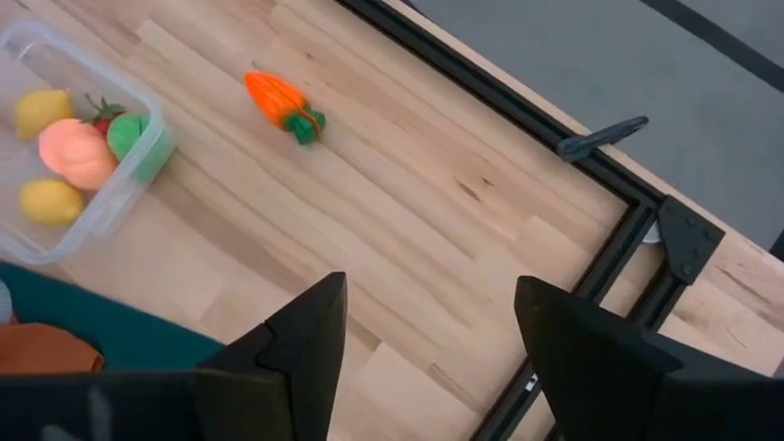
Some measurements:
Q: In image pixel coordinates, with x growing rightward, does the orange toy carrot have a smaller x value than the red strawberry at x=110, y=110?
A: No.
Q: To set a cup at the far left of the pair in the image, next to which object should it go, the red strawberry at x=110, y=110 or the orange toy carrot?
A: The red strawberry.
